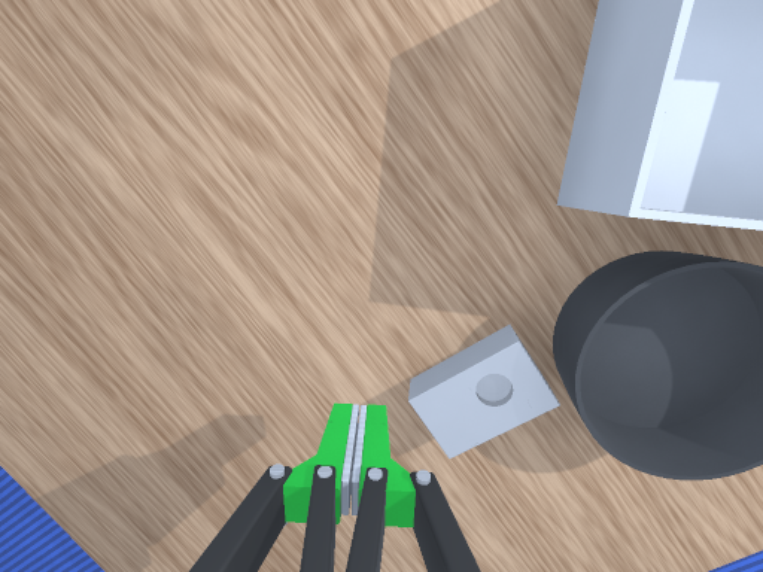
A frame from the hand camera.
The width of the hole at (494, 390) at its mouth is 1.8 cm.
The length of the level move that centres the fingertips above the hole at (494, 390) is 6.0 cm.
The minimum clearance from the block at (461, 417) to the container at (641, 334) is 0.6 cm.
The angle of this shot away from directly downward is 16 deg.
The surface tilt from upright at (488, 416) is 90 deg.
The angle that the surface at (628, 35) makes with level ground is 90 deg.
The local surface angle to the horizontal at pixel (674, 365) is 0 deg.
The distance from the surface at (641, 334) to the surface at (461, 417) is 9.7 cm.
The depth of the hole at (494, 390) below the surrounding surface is 0.5 cm.
